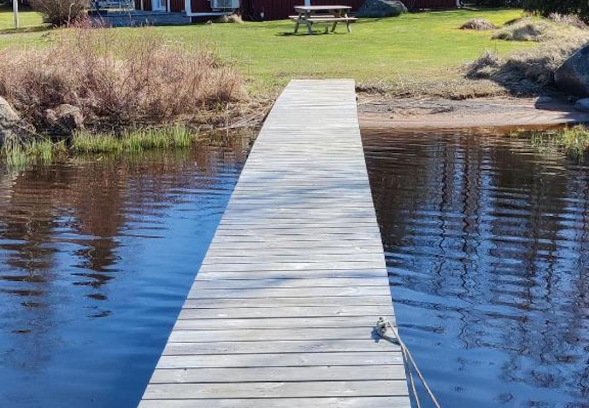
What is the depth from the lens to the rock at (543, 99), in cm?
2017.2
